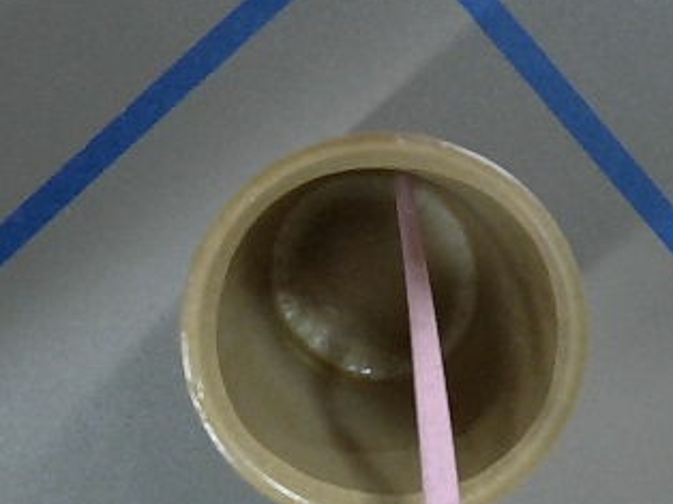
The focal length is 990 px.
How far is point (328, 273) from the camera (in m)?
0.288
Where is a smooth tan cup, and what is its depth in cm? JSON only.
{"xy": [294, 307], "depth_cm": 28.7}
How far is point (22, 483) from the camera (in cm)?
33.1
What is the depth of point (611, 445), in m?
0.330
